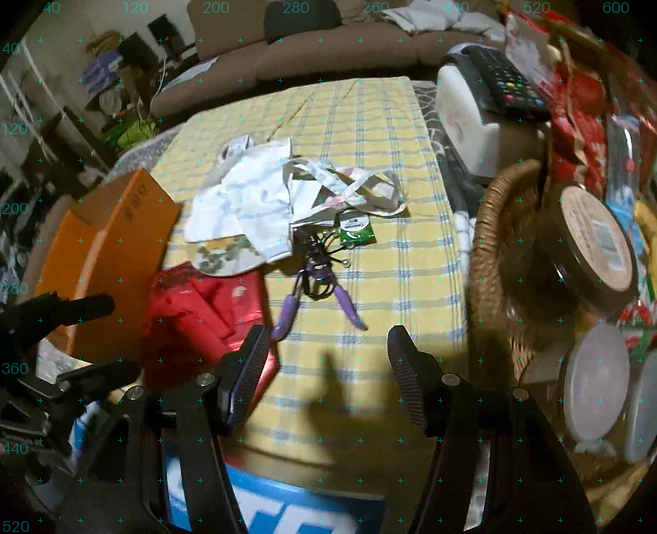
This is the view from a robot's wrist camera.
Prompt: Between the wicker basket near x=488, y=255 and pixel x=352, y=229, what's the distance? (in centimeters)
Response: The segment joining the wicker basket near x=488, y=255 and pixel x=352, y=229 has a length of 14.2 cm.

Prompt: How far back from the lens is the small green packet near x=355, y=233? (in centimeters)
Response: From where the picture was taken, the small green packet near x=355, y=233 is about 25.6 cm away.

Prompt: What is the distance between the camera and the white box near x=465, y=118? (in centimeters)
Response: The photo places the white box near x=465, y=118 at a depth of 22.5 cm.

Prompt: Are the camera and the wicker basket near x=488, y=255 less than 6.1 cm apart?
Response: no

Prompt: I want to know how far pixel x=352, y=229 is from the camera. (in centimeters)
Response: Measured from the camera, pixel x=352, y=229 is 25.9 cm away.

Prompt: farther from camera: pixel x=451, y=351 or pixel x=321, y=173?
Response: Comparing pixel x=321, y=173 and pixel x=451, y=351, the more distant object is pixel x=321, y=173.

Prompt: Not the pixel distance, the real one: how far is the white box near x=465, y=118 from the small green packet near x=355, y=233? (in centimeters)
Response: As the crow flies, the white box near x=465, y=118 to the small green packet near x=355, y=233 is 19.3 cm.

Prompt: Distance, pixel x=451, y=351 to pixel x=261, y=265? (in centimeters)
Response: The Euclidean distance from pixel x=451, y=351 to pixel x=261, y=265 measures 20.6 cm.

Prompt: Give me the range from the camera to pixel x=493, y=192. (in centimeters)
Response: The depth of pixel x=493, y=192 is 17.5 cm.

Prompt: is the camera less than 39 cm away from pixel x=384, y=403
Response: yes

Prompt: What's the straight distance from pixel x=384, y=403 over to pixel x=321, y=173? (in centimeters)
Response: The straight-line distance between pixel x=384, y=403 and pixel x=321, y=173 is 23.8 cm.

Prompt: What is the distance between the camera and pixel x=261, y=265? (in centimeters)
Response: From the viewpoint of this photo, pixel x=261, y=265 is 26.5 cm away.

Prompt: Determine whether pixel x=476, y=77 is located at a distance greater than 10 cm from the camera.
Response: yes

